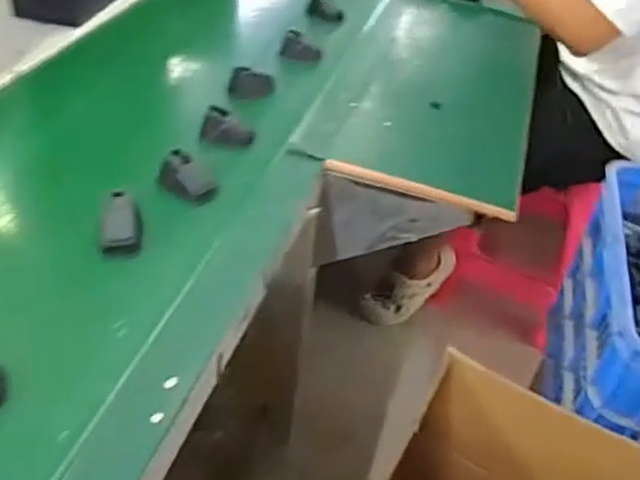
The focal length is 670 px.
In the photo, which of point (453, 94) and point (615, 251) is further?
point (453, 94)

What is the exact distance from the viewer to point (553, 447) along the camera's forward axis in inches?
34.18

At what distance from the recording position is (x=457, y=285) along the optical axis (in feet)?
5.106

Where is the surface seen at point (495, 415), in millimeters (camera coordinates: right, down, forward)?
(228, 228, 864)

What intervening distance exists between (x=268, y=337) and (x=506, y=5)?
0.786 meters

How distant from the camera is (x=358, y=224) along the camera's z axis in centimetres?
87.8

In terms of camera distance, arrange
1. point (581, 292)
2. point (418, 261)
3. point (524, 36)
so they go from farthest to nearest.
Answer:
point (418, 261), point (524, 36), point (581, 292)

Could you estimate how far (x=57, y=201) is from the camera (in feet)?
3.438

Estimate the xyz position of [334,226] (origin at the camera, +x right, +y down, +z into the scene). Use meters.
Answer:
(0.019, -0.018, 0.902)

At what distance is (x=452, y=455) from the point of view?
3.074 feet

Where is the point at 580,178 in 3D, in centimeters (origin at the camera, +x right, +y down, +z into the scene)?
(50.3, -11.9, 128.6)

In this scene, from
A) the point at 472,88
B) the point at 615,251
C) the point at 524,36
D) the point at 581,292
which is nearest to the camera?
the point at 615,251

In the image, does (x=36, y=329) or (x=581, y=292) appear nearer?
(x=581, y=292)

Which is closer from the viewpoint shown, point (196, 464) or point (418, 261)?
point (196, 464)

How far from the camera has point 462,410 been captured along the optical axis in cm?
86.7

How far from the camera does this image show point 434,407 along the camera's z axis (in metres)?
0.887

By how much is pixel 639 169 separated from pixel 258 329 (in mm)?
727

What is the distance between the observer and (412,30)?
1257 mm

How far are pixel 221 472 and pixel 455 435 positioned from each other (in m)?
0.511

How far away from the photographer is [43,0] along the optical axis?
990 mm

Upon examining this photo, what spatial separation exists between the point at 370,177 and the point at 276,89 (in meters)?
0.249

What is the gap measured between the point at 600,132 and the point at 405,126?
1.789 feet

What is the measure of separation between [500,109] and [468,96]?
0.216ft
